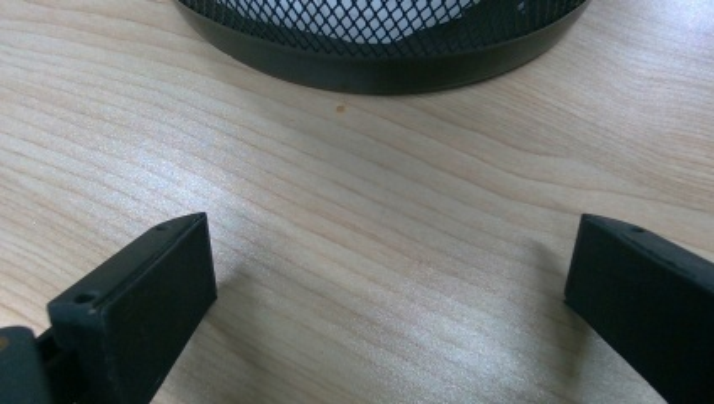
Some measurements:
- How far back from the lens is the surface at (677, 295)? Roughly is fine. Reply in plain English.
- Roughly 60mm.
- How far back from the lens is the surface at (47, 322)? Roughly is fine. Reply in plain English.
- Roughly 91mm.
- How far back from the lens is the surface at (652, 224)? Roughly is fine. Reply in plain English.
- Roughly 104mm.
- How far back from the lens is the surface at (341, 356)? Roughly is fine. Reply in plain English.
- Roughly 90mm.
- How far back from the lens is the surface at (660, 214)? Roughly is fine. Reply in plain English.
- Roughly 105mm.
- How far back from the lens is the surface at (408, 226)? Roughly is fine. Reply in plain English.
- Roughly 104mm.
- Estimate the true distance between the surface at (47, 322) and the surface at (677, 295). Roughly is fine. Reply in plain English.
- Roughly 135mm.
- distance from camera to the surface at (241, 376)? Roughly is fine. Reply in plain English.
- It's roughly 87mm from the lens.
